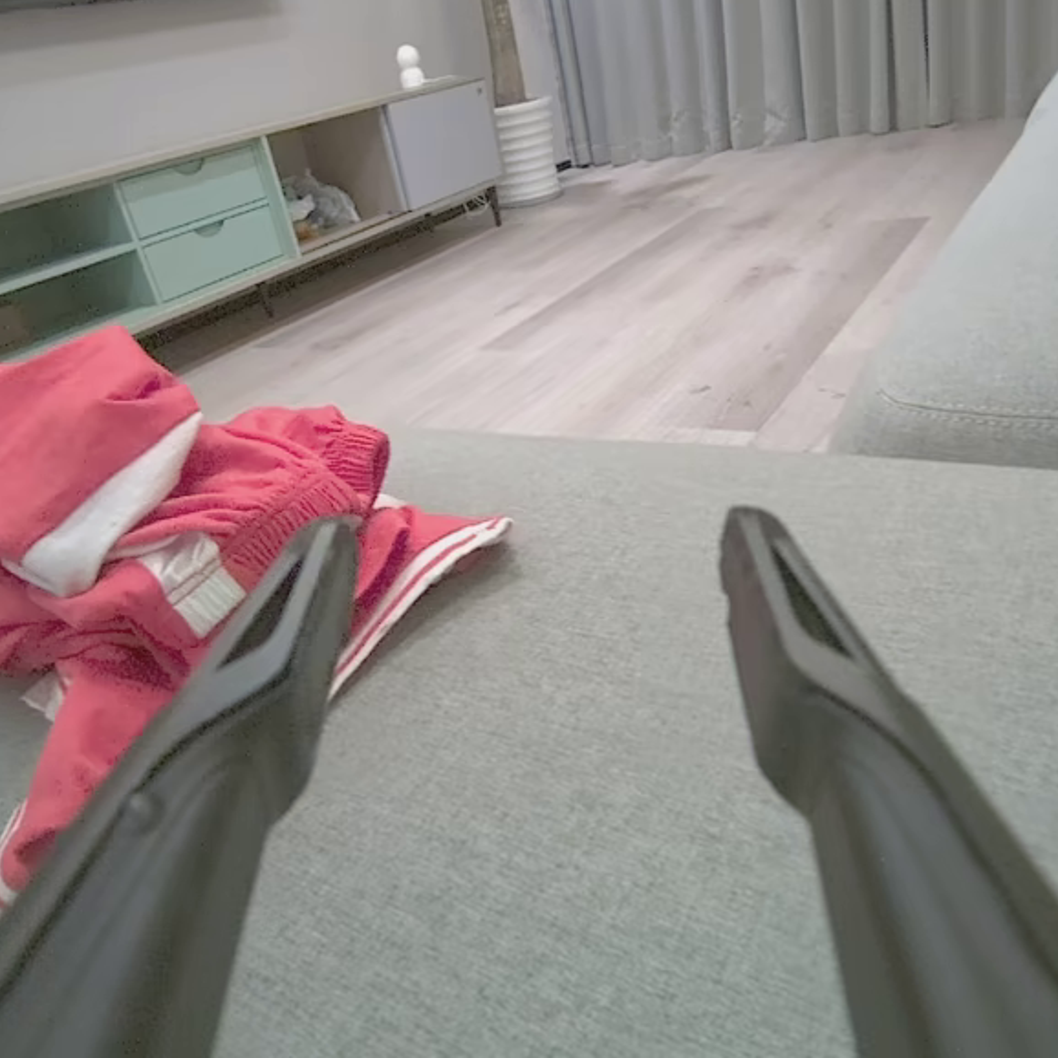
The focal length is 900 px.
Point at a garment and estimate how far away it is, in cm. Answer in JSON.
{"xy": [112, 511], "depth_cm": 29.1}
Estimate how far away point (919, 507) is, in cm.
34.3
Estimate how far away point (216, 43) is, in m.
2.55
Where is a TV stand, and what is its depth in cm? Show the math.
Pixel: (145, 240)
Opposite edges: (132, 160), (177, 320)
Size in the image = √((177 - 132)² + (320 - 160)²) = 166 px
True size ≈ 37.0 cm
Depth = focal length · true size / size in the image = 900 · 37.0 / 166 = 200.6 cm
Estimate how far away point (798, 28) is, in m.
3.38
